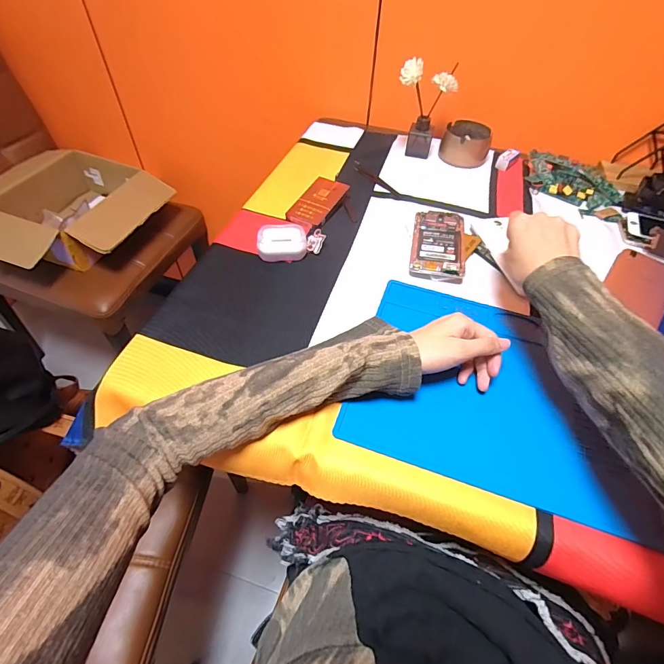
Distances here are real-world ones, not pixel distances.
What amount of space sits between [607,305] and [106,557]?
405 mm

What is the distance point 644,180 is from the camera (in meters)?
0.627

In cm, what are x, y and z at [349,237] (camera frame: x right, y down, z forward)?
(2.5, -13.6, 55.2)

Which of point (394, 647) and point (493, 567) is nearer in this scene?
point (394, 647)

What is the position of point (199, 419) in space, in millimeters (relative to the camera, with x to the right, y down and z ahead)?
(-110, 72, 318)

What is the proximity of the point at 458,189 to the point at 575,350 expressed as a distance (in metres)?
0.426

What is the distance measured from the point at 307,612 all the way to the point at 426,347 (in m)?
0.267

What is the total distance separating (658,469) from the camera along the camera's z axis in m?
0.252

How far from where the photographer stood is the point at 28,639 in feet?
0.582

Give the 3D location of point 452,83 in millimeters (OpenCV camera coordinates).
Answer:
(201, -415, 639)

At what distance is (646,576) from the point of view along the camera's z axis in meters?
0.305

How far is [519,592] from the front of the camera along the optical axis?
36.8cm

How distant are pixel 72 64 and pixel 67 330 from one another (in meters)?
0.916

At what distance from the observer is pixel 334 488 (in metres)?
0.357

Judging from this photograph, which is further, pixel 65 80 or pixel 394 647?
pixel 65 80

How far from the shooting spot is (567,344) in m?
0.329

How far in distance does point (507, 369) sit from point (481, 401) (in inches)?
2.02

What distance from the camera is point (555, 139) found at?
2.388ft

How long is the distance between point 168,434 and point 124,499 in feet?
0.188

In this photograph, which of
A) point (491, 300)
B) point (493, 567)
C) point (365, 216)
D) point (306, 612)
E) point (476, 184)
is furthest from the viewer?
point (476, 184)

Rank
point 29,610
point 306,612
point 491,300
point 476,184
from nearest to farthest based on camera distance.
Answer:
point 29,610 → point 306,612 → point 491,300 → point 476,184

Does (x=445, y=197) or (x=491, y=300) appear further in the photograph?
(x=445, y=197)

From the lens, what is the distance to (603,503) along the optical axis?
1.093 ft
